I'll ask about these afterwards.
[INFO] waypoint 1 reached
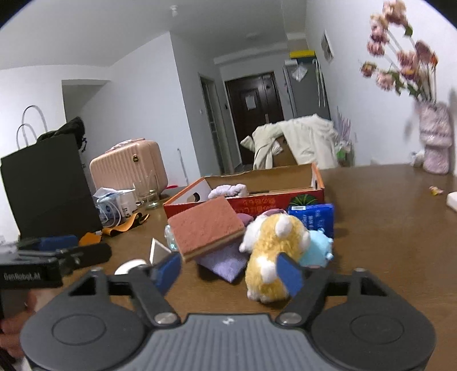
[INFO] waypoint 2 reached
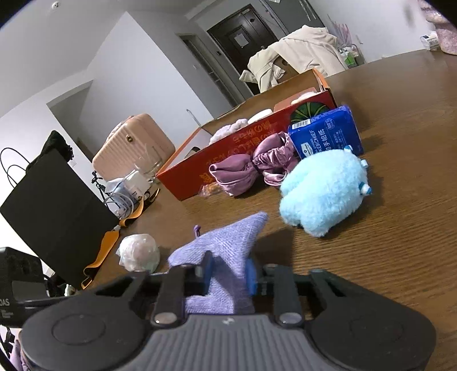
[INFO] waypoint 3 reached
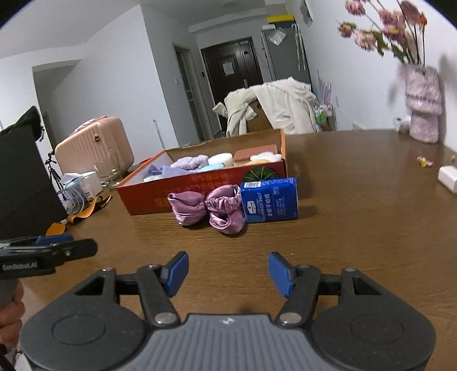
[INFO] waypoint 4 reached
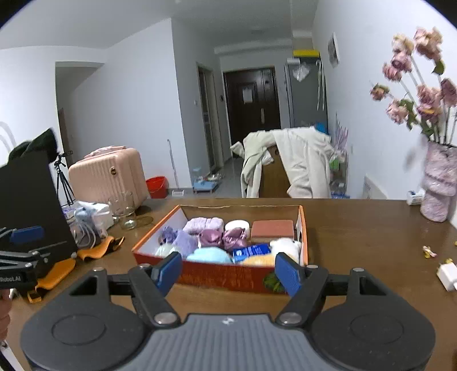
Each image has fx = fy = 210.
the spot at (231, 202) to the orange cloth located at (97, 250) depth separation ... 0.23 meters.
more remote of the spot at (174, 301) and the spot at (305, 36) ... The spot at (305, 36).
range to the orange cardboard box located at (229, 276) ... 0.35 meters.
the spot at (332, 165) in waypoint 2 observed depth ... 0.16 meters.
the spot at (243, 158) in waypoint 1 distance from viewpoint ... 5.08 meters.
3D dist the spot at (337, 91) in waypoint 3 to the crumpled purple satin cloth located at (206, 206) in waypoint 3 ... 1.81 meters.
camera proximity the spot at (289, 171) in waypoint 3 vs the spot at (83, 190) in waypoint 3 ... The spot at (289, 171) in waypoint 3.
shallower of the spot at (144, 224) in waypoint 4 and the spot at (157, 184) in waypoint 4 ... The spot at (144, 224) in waypoint 4.
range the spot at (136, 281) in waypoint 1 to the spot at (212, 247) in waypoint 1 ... 0.21 meters.
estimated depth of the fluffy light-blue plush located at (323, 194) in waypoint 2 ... 0.15 meters.
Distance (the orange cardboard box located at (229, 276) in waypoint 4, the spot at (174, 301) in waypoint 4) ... 0.12 meters.
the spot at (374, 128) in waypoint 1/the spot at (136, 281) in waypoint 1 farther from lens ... The spot at (374, 128) in waypoint 1.
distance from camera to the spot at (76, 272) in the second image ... 0.45 meters.
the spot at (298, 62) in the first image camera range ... 2.48 meters.
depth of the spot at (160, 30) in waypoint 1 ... 2.19 meters.
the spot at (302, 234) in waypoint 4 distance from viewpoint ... 0.39 meters.
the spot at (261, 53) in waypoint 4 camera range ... 3.76 meters.
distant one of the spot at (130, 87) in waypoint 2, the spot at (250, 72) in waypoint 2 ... The spot at (130, 87) in waypoint 2.
